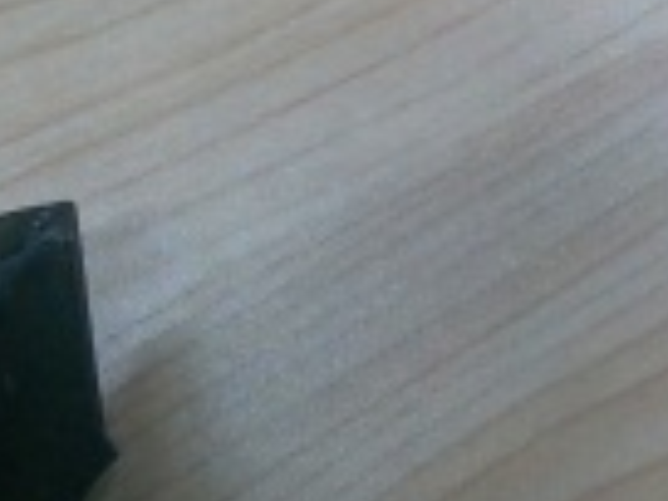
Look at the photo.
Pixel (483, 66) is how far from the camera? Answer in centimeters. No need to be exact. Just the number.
11

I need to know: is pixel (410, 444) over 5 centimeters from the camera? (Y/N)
Y

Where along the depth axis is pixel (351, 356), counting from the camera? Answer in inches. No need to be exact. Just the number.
4

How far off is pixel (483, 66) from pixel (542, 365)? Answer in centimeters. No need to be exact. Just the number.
3

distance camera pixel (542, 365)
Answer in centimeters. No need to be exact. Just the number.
10

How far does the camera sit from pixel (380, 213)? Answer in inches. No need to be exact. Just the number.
4

